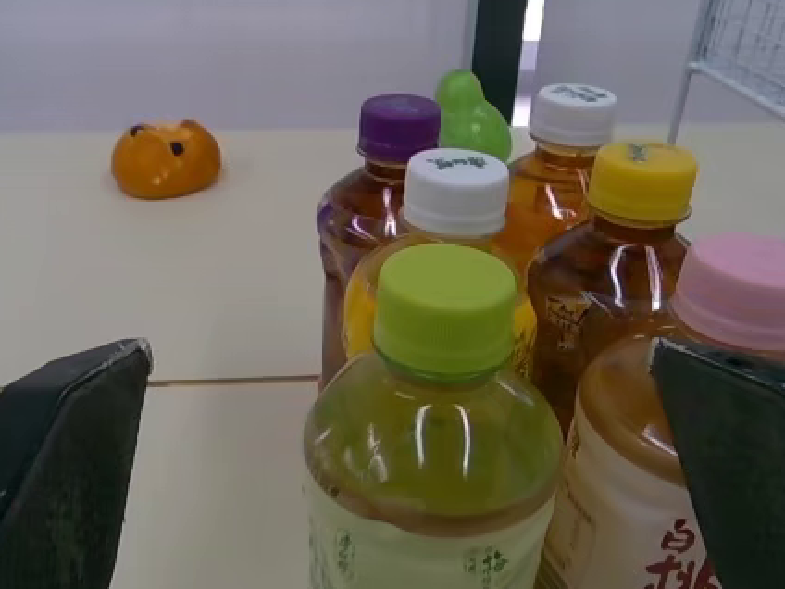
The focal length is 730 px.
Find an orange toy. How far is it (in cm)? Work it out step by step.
Location: (161, 160)
Opposite edges: (111, 165), (218, 156)
Apparent size = √((218 - 111)² + (165 - 156)²) = 107 px
Actual size ≈ 8.1 cm
Distance = focal length × actual size / apparent size = 730 × 8.1 / 107 = 55.3 cm
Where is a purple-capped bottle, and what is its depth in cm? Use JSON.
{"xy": [360, 208], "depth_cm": 26.8}
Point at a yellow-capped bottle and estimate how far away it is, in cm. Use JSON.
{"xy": [602, 280], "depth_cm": 22.2}
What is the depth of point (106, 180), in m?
0.587
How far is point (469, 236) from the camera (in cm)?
20.2
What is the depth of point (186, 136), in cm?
56.0
